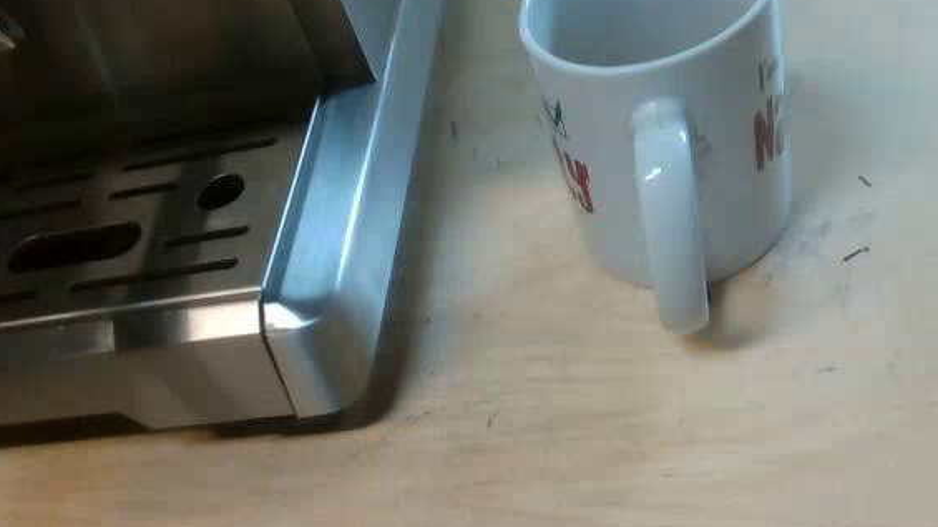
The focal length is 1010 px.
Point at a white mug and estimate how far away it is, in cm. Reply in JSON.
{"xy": [661, 80], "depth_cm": 30.0}
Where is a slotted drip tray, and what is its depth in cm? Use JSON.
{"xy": [158, 220], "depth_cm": 37.9}
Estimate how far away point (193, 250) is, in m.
0.362
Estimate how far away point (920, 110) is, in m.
0.401
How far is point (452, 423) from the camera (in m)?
0.362
